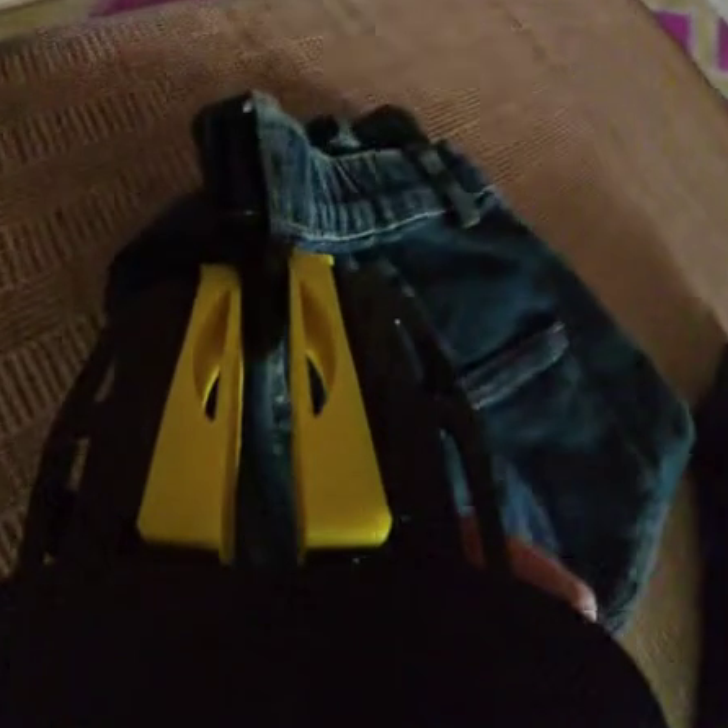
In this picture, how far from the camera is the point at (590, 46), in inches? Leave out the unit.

30.6

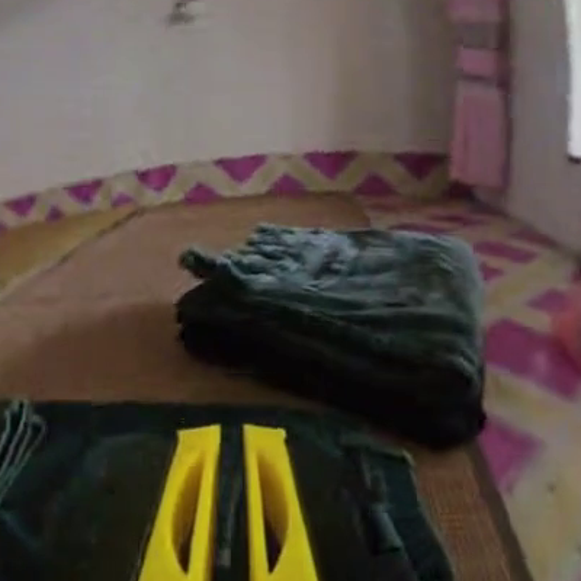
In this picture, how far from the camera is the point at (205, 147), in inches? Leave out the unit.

99.8

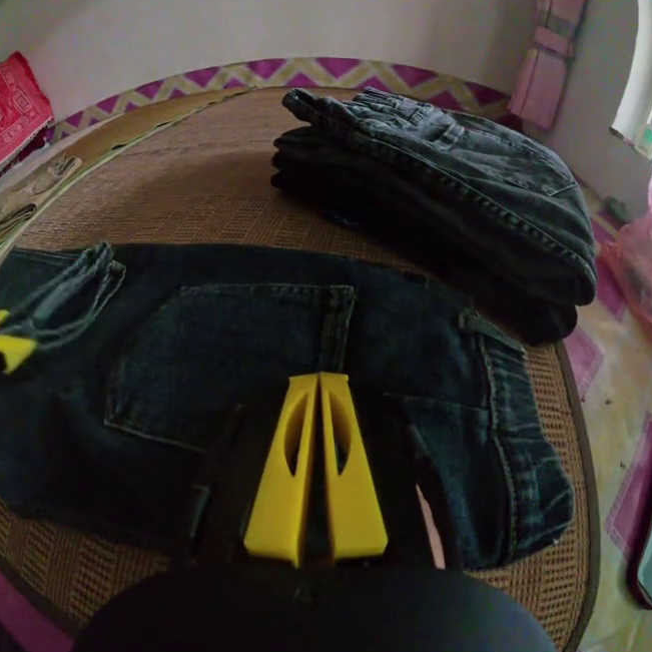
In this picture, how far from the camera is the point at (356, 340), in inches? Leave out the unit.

10.4

